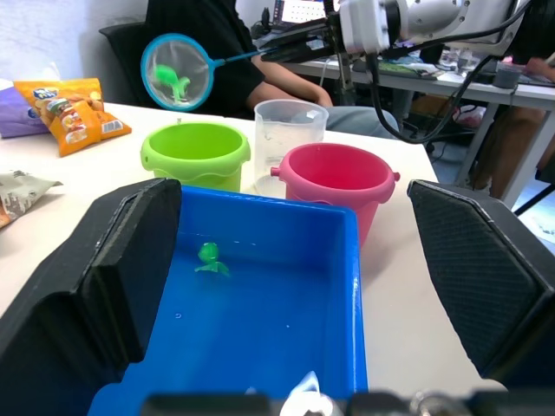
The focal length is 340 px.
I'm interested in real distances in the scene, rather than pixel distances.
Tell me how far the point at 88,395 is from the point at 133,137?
0.550 metres

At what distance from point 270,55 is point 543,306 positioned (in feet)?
1.063

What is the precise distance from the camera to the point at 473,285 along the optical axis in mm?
69

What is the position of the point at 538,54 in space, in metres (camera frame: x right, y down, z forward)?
(0.249, -0.148, 0.316)

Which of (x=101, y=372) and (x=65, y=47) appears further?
(x=65, y=47)

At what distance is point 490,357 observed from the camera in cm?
6.5

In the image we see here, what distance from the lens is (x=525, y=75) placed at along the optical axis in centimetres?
100.5

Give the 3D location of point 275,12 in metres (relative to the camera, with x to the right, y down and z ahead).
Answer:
(-0.002, -0.879, 1.501)

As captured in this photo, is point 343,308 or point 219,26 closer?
point 343,308

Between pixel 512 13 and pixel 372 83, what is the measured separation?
0.134 meters

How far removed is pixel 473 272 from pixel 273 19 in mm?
1665

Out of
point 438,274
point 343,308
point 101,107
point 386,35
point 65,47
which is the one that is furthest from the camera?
point 65,47

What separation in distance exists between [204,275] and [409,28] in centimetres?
29.4

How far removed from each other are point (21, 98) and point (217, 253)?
1.502ft

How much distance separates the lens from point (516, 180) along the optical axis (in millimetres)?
1054

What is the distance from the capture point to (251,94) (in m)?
0.832

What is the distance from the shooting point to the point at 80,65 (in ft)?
2.582

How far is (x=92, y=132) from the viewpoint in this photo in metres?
0.528

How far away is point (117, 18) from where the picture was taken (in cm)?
85.1

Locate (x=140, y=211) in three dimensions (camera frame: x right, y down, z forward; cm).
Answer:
(-2.7, 0.0, 6.9)

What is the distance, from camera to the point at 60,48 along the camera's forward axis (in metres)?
0.735

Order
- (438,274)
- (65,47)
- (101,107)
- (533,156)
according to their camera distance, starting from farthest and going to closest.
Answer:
(533,156), (65,47), (101,107), (438,274)

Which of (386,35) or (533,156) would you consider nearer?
(386,35)
